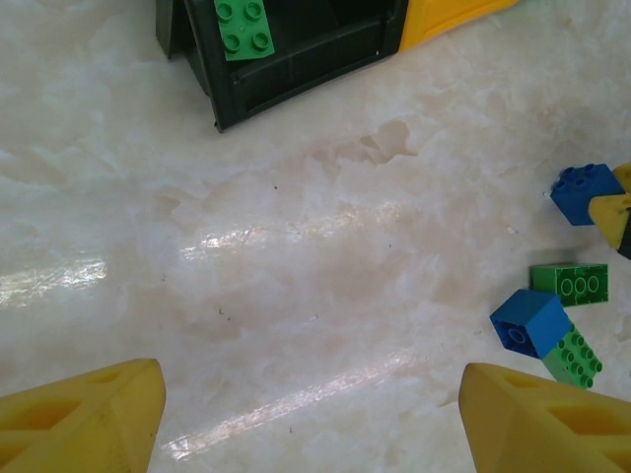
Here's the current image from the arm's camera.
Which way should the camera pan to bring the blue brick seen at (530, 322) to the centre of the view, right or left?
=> Right.
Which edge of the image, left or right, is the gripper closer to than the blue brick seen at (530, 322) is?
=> Left.
